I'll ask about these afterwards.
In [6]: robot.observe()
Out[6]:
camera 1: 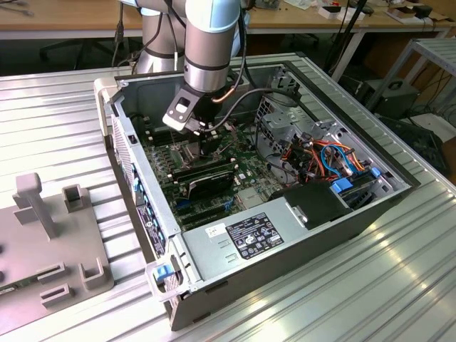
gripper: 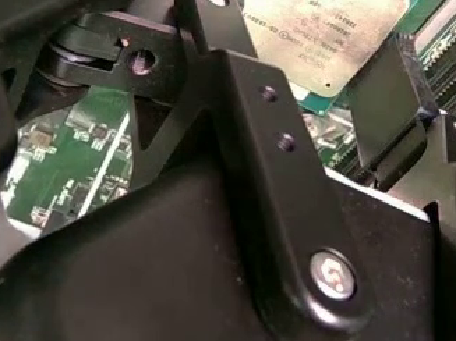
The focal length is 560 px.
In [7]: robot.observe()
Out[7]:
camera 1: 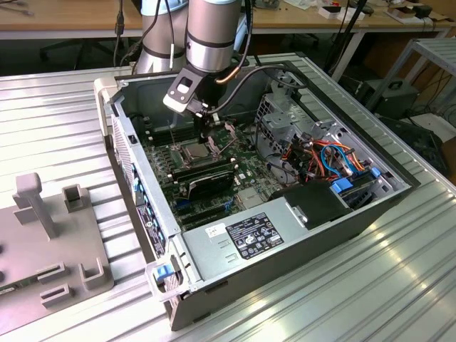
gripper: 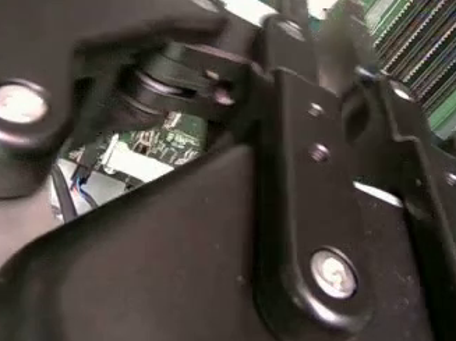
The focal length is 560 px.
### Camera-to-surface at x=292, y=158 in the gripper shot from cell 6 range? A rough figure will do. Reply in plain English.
It's roughly 3 inches from the lens.

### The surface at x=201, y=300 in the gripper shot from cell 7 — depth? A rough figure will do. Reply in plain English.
Roughly 3 inches from the viewpoint.

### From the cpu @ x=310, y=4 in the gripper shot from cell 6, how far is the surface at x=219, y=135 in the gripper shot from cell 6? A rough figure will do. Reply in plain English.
~3 inches

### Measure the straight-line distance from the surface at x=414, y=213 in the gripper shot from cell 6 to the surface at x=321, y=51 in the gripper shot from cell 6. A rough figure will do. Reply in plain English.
~3 inches

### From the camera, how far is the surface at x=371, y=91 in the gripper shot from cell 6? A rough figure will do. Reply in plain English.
Depth: 6 inches.

